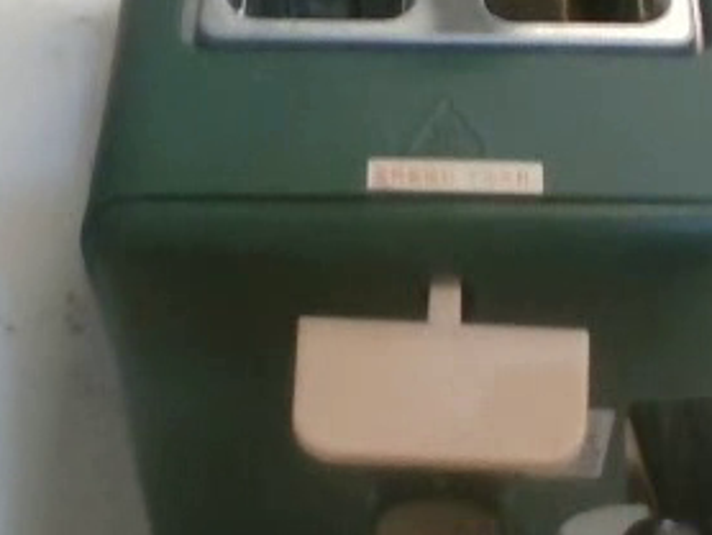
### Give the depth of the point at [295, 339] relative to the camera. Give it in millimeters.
284mm.

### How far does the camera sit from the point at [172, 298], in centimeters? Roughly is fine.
27cm.

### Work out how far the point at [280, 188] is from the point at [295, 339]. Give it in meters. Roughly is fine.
0.03m.

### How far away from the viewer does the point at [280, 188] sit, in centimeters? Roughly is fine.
26cm.

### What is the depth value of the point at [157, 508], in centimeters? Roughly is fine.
35cm.

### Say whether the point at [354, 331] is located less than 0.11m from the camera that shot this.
Nope.

